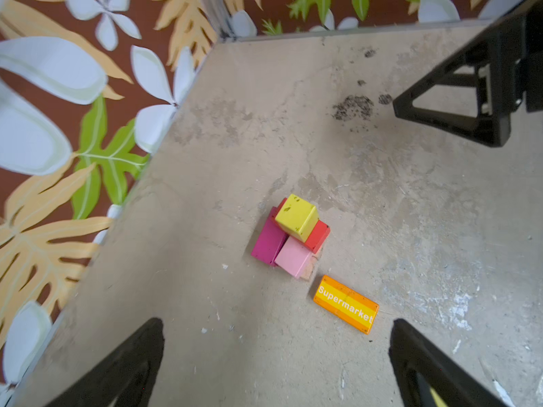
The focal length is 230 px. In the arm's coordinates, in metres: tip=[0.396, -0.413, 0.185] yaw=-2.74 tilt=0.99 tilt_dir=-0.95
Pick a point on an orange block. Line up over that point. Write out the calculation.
Orange block: pixel (345, 303)
Spot straight below the gripper: (325, 334)
Error right in the image ≈ 0.024 m
Error up in the image ≈ 0.024 m
Image right, in the arm's axes = (cos(yaw), sin(yaw)) = (cos(-2.74), sin(-2.74)) = (-0.920, -0.391)
Image up, in the arm's axes = (-sin(yaw), cos(yaw)) = (0.391, -0.920)
Move = error right × image right + error up × image up = 0.024 × (-0.920, -0.391) + 0.024 × (0.391, -0.920) = (-0.013, -0.031) m
Goal = tip + move = (0.396, -0.413) + (-0.013, -0.031) = (0.383, -0.444) m
Distance to move = √((-0.013)² + (-0.031)²) = 0.034 m
Lined up before the move (within 0.02 m)? 0.034 ≥ 0.02, so no
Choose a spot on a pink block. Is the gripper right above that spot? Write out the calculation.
Pink block: pixel (294, 255)
Spot straight below the gripper: (325, 334)
Error right in the image ≈ -0.022 m
Error up in the image ≈ 0.069 m
Image right, in the arm's axes = (cos(yaw), sin(yaw)) = (cos(-2.74), sin(-2.74)) = (-0.920, -0.391)
Image up, in the arm's axes = (-sin(yaw), cos(yaw)) = (0.391, -0.920)
Move = error right × image right + error up × image up = -0.022 × (-0.920, -0.391) + 0.069 × (0.391, -0.920) = (0.047, -0.055) m
Goal = tip + move = (0.396, -0.413) + (0.047, -0.055) = (0.443, -0.468) m
Distance to move = √(0.047² + (-0.055)²) = 0.072 m
Lined up (within 0.02 m)? 0.072 ≥ 0.02, so no
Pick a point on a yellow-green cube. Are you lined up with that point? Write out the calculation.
Yellow-green cube: pixel (296, 216)
Spot straight below the gripper: (325, 334)
Error right in the image ≈ -0.008 m
Error up in the image ≈ 0.090 m
Image right, in the arm's axes = (cos(yaw), sin(yaw)) = (cos(-2.74), sin(-2.74)) = (-0.920, -0.391)
Image up, in the arm's axes = (-sin(yaw), cos(yaw)) = (0.391, -0.920)
Move = error right × image right + error up × image up = -0.008 × (-0.920, -0.391) + 0.090 × (0.391, -0.920) = (0.043, -0.080) m
Goal = tip + move = (0.396, -0.413) + (0.043, -0.080) = (0.439, -0.493) m
Distance to move = √(0.043² + (-0.080)²) = 0.091 m
Lined up (within 0.02 m)? 0.091 ≥ 0.02, so no
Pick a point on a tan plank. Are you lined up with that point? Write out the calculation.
Tan plank: pixel (310, 272)
Spot straight below the gripper: (325, 334)
Error right in the image ≈ -0.008 m
Error up in the image ≈ 0.056 m
Image right, in the arm's axes = (cos(yaw), sin(yaw)) = (cos(-2.74), sin(-2.74)) = (-0.920, -0.391)
Image up, in the arm's axes = (-sin(yaw), cos(yaw)) = (0.391, -0.920)
Move = error right × image right + error up × image up = -0.008 × (-0.920, -0.391) + 0.056 × (0.391, -0.920) = (0.029, -0.048) m
Goal = tip + move = (0.396, -0.413) + (0.029, -0.048) = (0.425, -0.461) m
Distance to move = √(0.029² + (-0.048)²) = 0.056 m
Lined up (within 0.02 m)? 0.056 ≥ 0.02, so no
